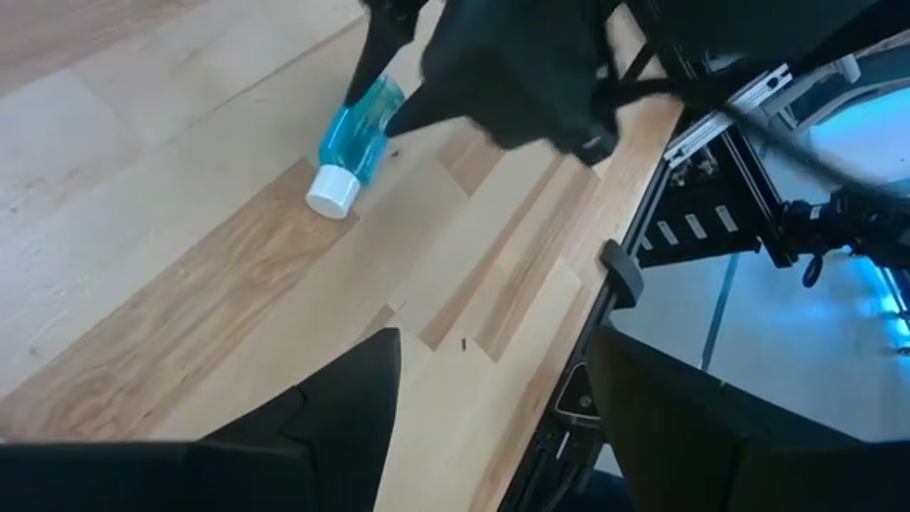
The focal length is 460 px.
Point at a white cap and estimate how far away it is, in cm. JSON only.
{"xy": [333, 189], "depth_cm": 23.6}
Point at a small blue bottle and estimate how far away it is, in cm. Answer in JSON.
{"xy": [356, 141], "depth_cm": 25.1}
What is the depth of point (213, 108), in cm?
22.8
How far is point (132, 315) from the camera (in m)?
0.192
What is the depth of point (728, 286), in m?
2.520
